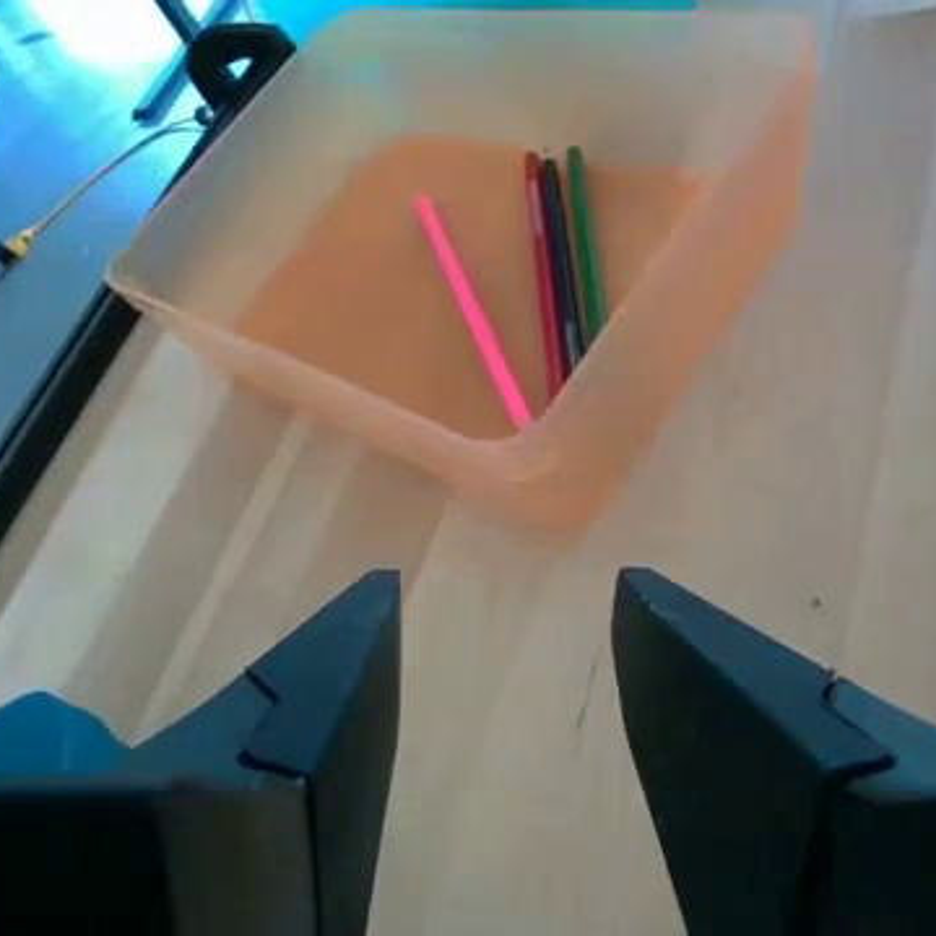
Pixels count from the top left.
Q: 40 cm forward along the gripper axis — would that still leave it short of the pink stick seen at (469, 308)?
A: no
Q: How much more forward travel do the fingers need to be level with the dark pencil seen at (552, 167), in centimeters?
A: 31.6 cm
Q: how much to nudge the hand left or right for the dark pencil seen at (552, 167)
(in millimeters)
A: right by 46 mm
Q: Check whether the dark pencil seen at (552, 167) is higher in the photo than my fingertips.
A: yes
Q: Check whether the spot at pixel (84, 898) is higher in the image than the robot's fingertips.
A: no
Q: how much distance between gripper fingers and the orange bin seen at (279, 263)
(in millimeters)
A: 369 mm
